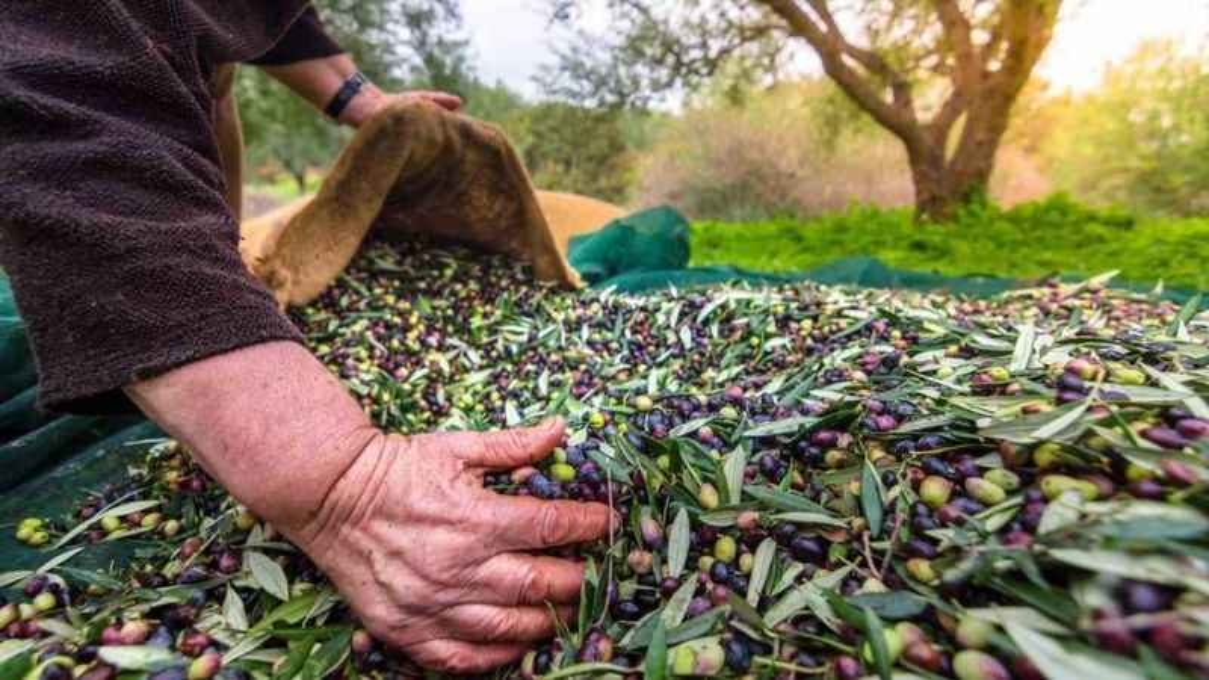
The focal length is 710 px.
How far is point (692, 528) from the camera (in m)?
0.294
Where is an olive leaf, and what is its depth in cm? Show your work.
Position in the image: (103, 514)
Edge pixels: (50, 547), (157, 500)
Size in the image = sqrt((157 - 50)^2 + (547 - 500)^2) = 117 px
Real size: about 6.0 cm
Depth = focal length * real size / size in the image = 710 * 6.0 / 117 = 36.4 cm
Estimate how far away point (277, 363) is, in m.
0.272
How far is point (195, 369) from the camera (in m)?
0.259
